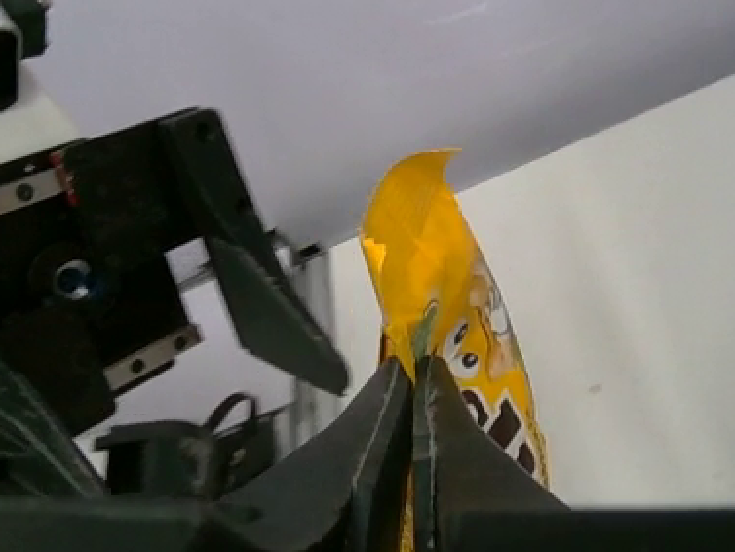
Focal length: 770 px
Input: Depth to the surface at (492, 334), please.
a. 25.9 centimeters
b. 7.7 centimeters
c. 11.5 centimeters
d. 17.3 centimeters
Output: d
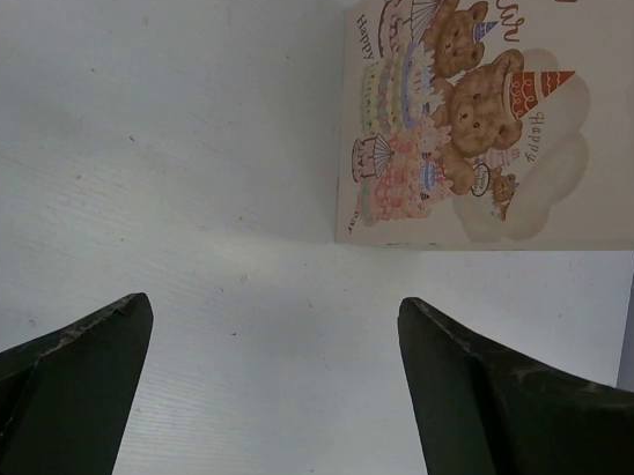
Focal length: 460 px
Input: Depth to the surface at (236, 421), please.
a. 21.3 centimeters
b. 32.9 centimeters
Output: b
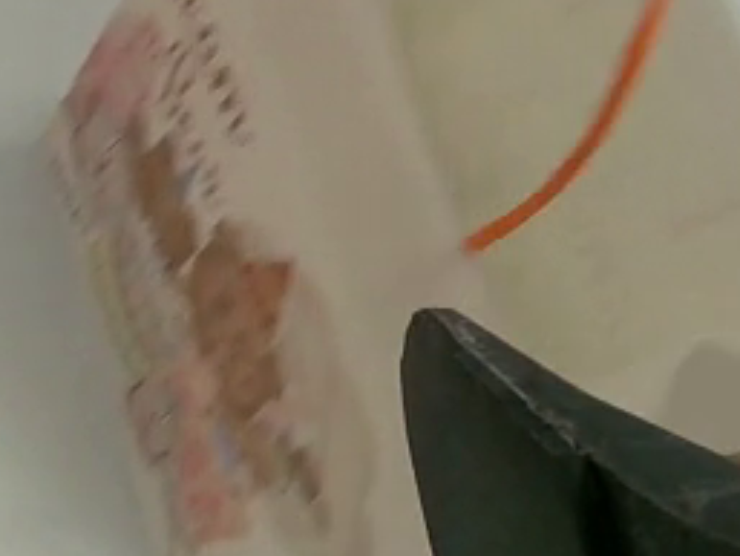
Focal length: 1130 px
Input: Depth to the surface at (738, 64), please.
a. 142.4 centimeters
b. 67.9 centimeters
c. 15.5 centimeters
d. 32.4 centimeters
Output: d
